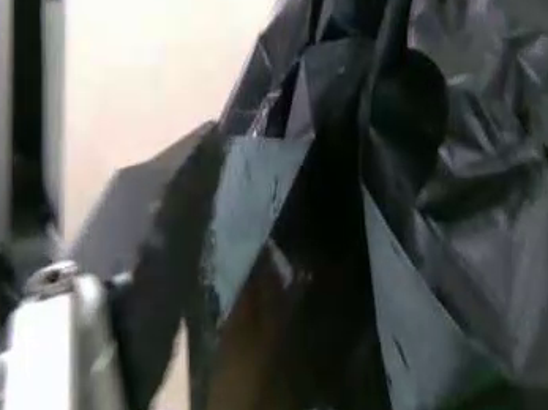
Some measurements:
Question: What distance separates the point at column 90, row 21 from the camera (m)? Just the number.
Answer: 0.697

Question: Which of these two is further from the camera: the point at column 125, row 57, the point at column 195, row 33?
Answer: point at column 125, row 57

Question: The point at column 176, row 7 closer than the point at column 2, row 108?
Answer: yep

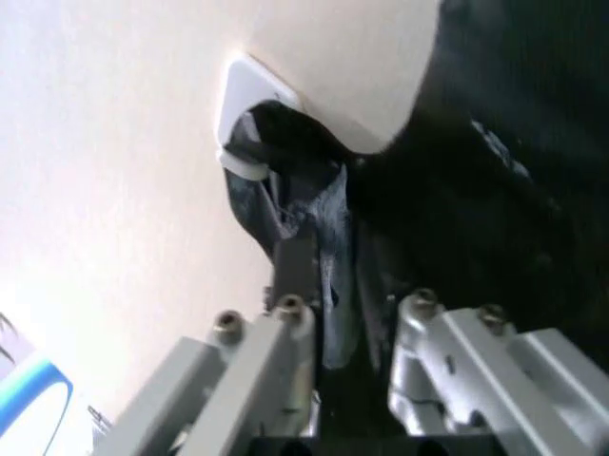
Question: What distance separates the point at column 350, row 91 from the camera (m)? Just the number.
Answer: 0.154

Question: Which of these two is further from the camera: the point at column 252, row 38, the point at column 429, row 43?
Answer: point at column 252, row 38

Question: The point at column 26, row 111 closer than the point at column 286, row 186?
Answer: nope

